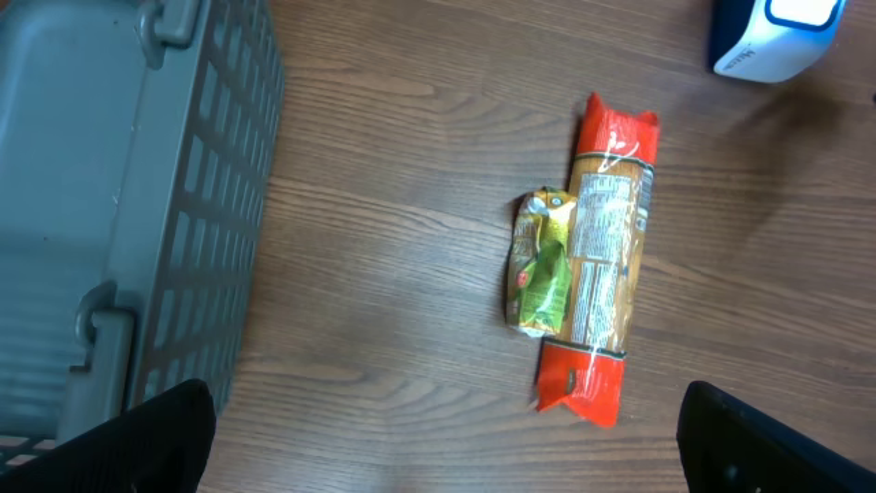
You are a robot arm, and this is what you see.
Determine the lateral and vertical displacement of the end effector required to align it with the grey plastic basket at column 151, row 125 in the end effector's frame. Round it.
0.12 m to the left, then 0.04 m up
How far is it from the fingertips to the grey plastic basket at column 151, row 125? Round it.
around 0.17 m
